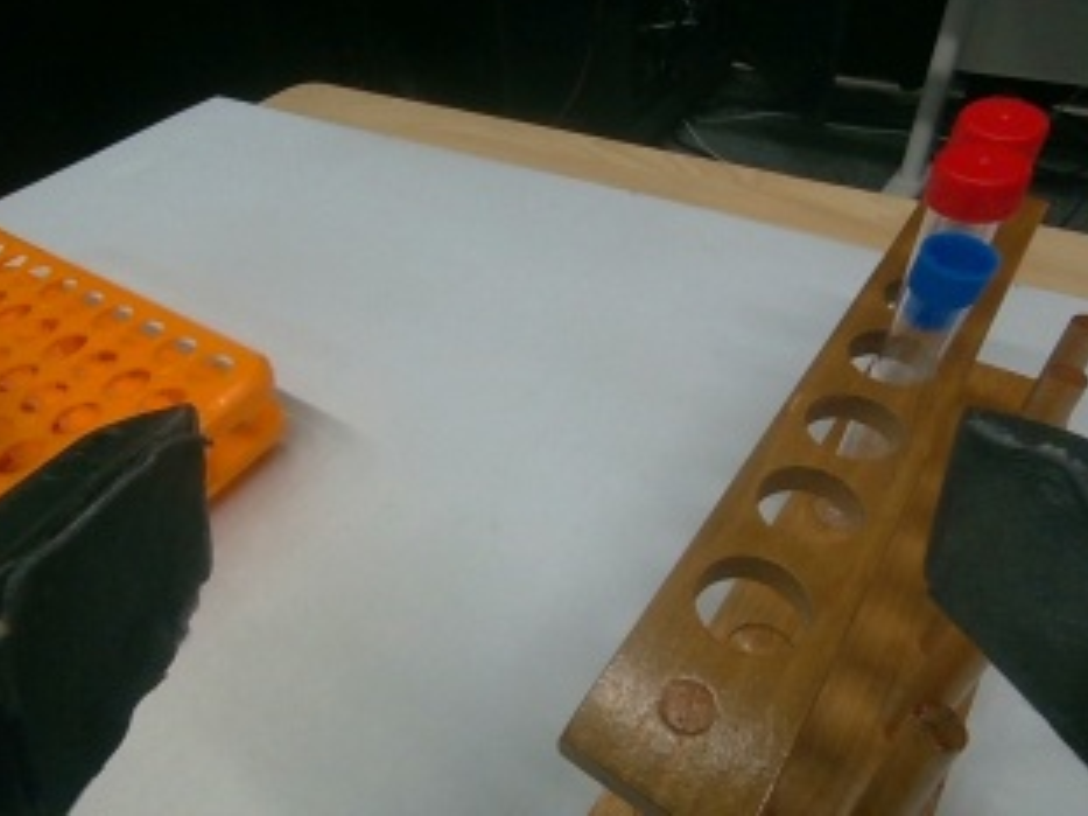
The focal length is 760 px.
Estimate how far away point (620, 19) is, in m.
1.516
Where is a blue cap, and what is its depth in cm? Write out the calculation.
Pixel: (956, 264)
Opposite edges: (923, 328), (969, 237)
Apparent span = √((969 − 923)² + (328 − 237)²) = 102 px
Actual span ≈ 2.2 cm
Distance from the camera = focal length × actual span / apparent span = 760 × 2.2 / 102 = 16.4 cm
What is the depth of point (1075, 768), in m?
0.201
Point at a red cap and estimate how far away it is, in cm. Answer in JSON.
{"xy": [981, 173], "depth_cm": 17.9}
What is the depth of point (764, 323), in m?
0.352
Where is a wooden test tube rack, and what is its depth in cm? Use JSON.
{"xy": [781, 695], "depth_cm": 13.8}
